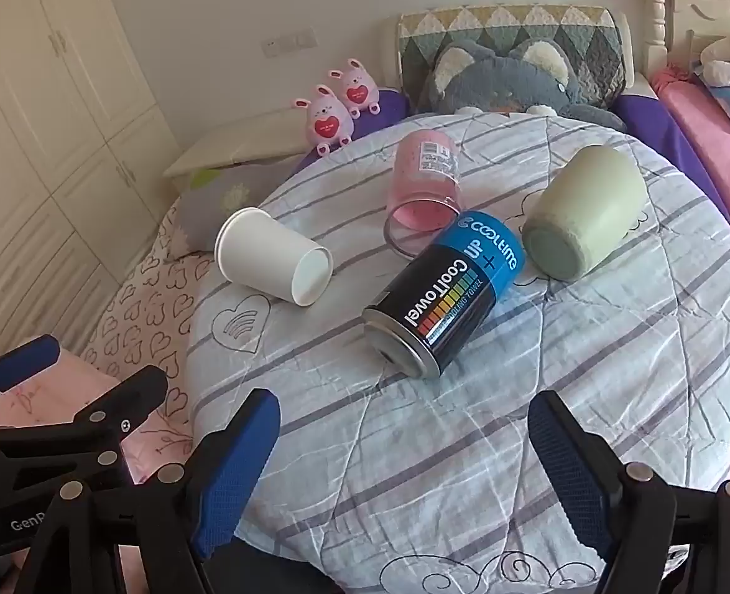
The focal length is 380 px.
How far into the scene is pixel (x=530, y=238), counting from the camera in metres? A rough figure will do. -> approximately 0.27 meters
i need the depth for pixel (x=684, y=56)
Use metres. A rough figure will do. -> approximately 0.71 meters
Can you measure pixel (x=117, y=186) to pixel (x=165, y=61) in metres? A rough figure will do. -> approximately 0.68 meters
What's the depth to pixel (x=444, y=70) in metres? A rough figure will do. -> approximately 0.91 meters
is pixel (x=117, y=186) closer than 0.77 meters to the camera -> no
